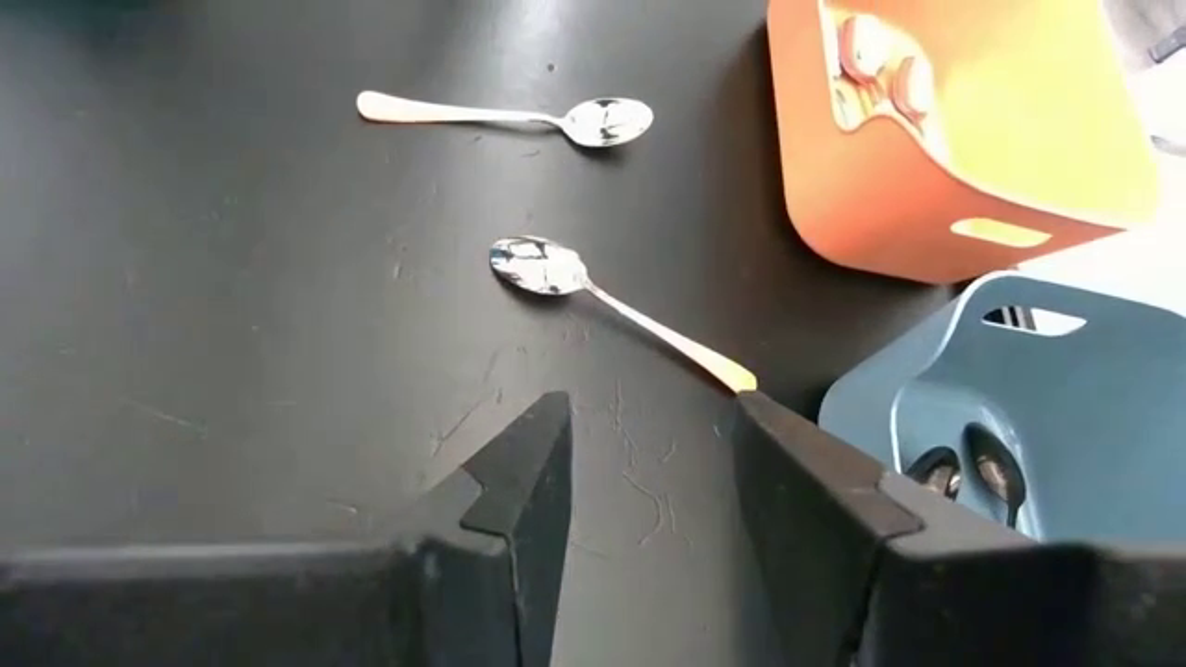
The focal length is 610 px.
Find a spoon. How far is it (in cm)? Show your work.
Pixel: (606, 121)
Edges: (361, 116), (648, 124)
Apparent span = sqrt((648 - 361)**2 + (124 - 116)**2) = 287 px
Physical span ~ 16.5 cm
Distance = focal length * physical span / apparent span = 610 * 16.5 / 287 = 35.1 cm
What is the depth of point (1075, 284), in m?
0.28
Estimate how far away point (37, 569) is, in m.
0.04
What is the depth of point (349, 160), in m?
0.32
